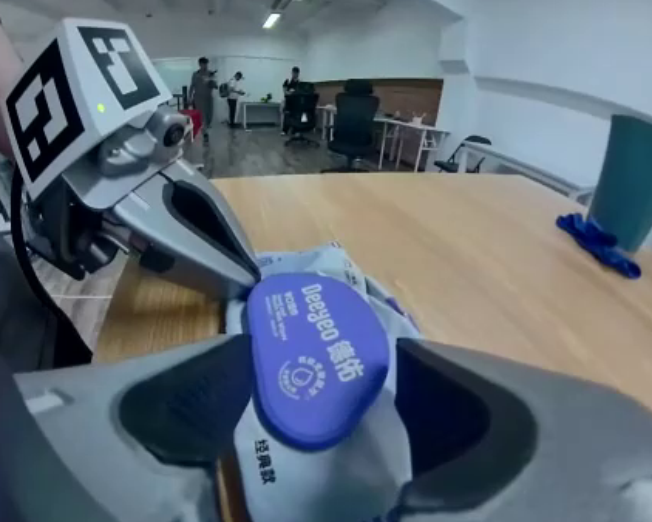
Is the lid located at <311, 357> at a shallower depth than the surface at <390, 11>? yes
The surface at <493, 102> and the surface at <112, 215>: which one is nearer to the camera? surface at <112, 215>
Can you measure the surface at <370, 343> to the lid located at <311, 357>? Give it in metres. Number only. 0.03
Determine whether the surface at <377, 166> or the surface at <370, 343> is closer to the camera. surface at <370, 343>
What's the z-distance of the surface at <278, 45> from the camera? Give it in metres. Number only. 4.23
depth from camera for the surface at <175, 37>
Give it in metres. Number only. 3.22
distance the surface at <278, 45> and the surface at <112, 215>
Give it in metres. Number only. 6.80
